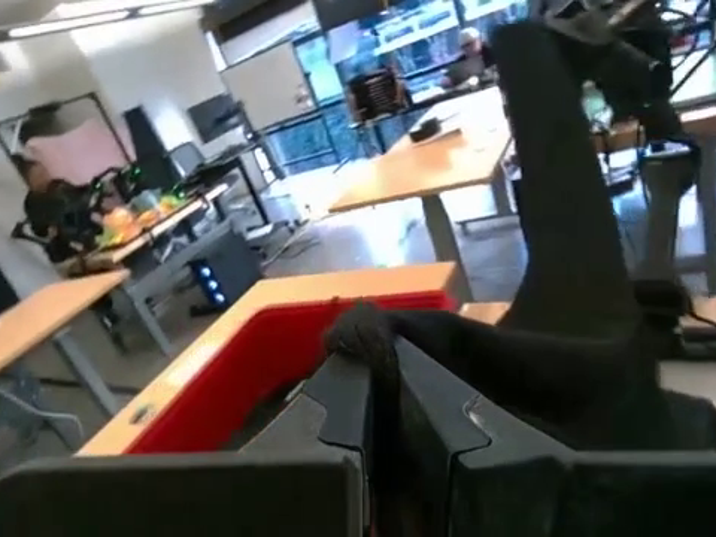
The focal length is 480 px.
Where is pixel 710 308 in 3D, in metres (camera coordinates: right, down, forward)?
(0.627, 0.071, 0.888)

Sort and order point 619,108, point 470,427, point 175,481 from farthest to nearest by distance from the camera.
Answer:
point 619,108
point 470,427
point 175,481

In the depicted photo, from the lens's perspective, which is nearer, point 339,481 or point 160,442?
point 339,481

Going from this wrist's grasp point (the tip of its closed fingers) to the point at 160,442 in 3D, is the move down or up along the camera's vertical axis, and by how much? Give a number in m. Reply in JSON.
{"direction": "down", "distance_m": 0.291}

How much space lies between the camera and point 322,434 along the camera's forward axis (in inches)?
2.46

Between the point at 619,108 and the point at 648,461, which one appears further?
the point at 619,108

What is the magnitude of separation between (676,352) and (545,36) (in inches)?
22.67

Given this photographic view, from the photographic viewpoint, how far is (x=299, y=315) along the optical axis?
40.93 inches

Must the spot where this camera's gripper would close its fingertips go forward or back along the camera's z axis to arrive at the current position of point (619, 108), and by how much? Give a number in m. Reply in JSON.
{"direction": "forward", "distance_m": 0.555}

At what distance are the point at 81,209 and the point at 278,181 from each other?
6.436ft

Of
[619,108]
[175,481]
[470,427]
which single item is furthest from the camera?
[619,108]

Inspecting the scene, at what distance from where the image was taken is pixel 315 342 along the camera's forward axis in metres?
1.047

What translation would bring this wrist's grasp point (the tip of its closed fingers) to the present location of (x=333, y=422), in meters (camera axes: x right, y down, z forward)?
(-0.007, 0.001, -0.044)

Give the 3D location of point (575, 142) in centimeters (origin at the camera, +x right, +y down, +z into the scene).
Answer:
(25.5, -14.9, 58.3)

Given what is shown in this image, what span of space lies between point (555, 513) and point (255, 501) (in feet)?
0.076

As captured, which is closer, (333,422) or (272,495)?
(272,495)

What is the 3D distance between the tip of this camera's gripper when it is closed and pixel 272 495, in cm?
7.5

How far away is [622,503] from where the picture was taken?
1.45 inches

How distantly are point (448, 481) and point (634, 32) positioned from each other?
704 mm

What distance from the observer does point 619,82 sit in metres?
0.626

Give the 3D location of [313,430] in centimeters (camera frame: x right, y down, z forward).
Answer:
(-0.6, 2.1, 6.3)

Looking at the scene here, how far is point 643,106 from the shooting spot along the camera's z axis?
0.664m

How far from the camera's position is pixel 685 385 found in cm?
78.2

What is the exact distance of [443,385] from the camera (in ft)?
0.256

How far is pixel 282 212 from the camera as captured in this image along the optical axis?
4.755 m

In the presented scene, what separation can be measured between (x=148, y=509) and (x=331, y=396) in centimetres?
4.0
